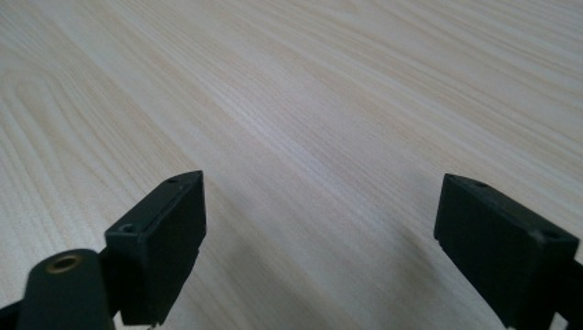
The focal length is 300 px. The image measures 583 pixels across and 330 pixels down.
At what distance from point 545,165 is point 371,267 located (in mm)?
88

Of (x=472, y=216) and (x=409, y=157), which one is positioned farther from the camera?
(x=409, y=157)

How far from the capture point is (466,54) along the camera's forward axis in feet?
0.519

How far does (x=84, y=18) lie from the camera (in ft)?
0.600

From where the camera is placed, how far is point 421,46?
0.533ft

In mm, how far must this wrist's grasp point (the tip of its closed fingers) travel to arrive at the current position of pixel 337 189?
15

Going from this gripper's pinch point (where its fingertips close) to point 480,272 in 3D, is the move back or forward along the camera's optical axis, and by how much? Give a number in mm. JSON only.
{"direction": "back", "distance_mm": 38}

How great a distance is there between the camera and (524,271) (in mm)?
62

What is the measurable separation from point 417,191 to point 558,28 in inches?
5.44

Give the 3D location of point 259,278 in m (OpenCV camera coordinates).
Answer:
(-0.011, 0.041, 0.107)

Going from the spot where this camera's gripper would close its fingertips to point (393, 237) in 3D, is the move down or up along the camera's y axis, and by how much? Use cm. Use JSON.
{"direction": "down", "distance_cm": 2.1}

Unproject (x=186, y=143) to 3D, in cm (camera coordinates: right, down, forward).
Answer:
(-4.8, -1.0, 13.6)

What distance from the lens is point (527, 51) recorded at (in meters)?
0.158

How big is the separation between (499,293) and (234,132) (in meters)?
0.111

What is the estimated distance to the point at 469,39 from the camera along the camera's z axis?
164 millimetres

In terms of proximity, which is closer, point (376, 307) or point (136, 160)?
point (376, 307)

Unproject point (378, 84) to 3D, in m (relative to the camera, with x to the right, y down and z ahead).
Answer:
(0.044, -0.040, 0.149)

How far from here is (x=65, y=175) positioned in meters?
0.129

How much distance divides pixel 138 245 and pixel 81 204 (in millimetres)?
84

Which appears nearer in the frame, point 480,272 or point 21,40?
point 480,272

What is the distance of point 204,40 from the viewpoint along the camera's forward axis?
0.170 m

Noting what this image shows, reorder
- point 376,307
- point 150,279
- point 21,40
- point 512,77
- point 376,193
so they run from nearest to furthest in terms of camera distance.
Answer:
point 150,279 < point 376,307 < point 376,193 < point 512,77 < point 21,40

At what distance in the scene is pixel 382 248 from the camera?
0.110 meters

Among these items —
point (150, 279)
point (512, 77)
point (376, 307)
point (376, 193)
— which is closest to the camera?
point (150, 279)

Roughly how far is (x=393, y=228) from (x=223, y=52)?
0.126 meters

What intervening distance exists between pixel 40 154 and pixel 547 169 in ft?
0.727

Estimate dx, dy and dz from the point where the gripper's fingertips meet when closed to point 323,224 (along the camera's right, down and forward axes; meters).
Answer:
(0.004, 0.017, 0.003)
